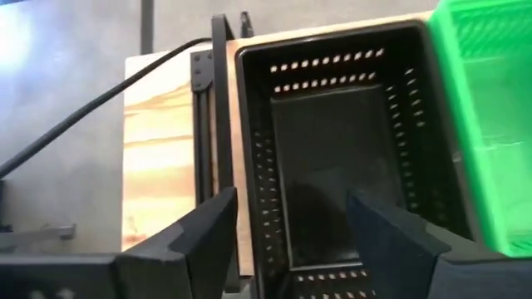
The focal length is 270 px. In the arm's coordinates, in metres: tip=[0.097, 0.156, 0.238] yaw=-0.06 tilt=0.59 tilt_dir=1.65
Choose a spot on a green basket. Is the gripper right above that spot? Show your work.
Green basket: pixel (480, 29)
Spot straight below the gripper: (294, 211)
Offset right in the image ≈ 0.137 m
Offset up in the image ≈ 0.123 m
Image right, in the arm's axes = (cos(yaw), sin(yaw)) = (cos(-0.06), sin(-0.06)) = (0.998, -0.060)
Image up, in the arm's axes = (-sin(yaw), cos(yaw)) = (0.060, 0.998)
Move = offset right × image right + offset up × image up = 0.137 × (0.998, -0.060) + 0.123 × (0.060, 0.998) = (0.144, 0.115) m
Goal = tip + move = (0.097, 0.156) + (0.144, 0.115) = (0.241, 0.271) m
Length of the move = √(0.144² + 0.115²) = 0.184 m
Lined up (within 0.02 m)? 0.184 ≥ 0.02, so no
